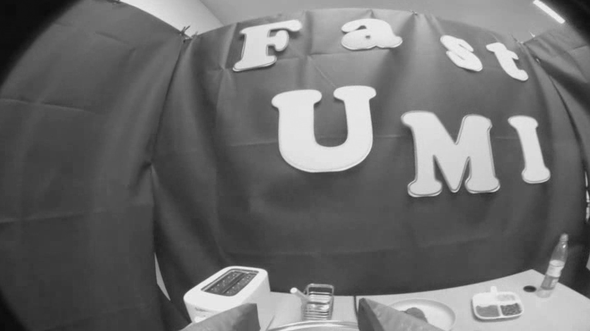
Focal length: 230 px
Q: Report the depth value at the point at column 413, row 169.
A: 25.6 inches.
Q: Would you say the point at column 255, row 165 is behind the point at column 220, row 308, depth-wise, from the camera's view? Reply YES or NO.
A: YES.
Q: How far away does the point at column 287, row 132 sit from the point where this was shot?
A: 30.0 inches.
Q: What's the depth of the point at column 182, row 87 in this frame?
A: 34.4 inches.
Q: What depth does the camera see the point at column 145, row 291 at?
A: 23.4 inches.
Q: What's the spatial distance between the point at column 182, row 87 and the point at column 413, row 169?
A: 39.2 inches.
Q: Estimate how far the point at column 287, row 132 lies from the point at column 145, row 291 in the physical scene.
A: 34.3 inches.
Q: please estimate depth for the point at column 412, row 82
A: 27.8 inches.
